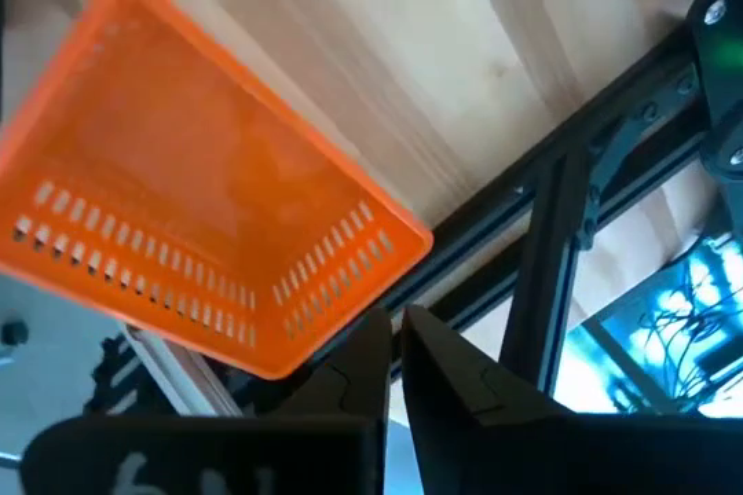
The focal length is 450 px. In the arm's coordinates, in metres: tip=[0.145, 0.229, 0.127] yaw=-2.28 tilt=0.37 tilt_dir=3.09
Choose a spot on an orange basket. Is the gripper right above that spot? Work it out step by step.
Orange basket: pixel (182, 235)
Where the gripper would land: (308, 116)
Offset right in the image ≈ -0.072 m
Offset up in the image ≈ -0.057 m
Image right, in the arm's axes = (cos(yaw), sin(yaw)) = (cos(-2.28), sin(-2.28)) = (-0.651, -0.759)
Image up, in the arm's axes = (-sin(yaw), cos(yaw)) = (0.759, -0.651)
Move = offset right × image right + offset up × image up = -0.072 × (-0.651, -0.759) + (-0.057) × (0.759, -0.651) = (0.004, 0.092) m
Goal = tip + move = (0.145, 0.229) + (0.004, 0.092) = (0.149, 0.321) m
Distance to move = √(0.004² + 0.092²) = 0.092 m
Lined up (within 0.02 m)? 0.092 ≥ 0.02, so no
